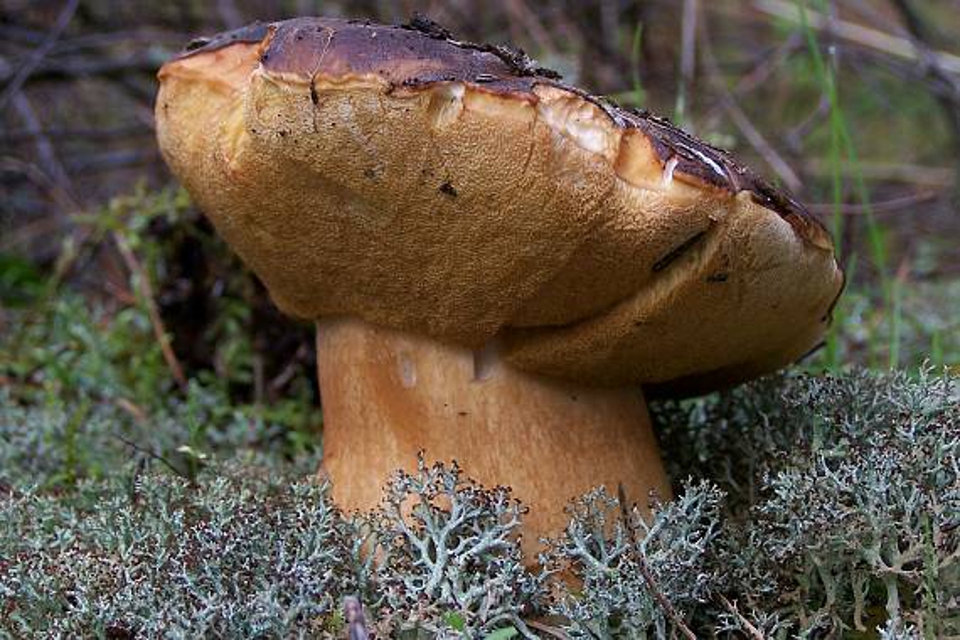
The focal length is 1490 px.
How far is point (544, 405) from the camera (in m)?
0.324
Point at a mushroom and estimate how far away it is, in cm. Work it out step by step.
Position in the image: (485, 251)
Opposite edges: (157, 105), (778, 368)
Apparent size = √((778 - 157)² + (368 - 105)²) = 674 px
Physical size ≈ 13.3 cm
Distance from the camera = focal length × physical size / apparent size = 1490 × 13.3 / 674 = 29.4 cm
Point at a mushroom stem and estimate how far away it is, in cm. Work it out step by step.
Position in the image: (475, 425)
Opposite edges: (320, 388), (661, 465)
Apparent size = √((661 - 320)² + (465 - 388)²) = 350 px
Physical size ≈ 7.6 cm
Distance from the camera = focal length × physical size / apparent size = 1490 × 7.6 / 350 = 32.4 cm
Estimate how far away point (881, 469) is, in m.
0.296
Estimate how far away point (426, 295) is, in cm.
30.3
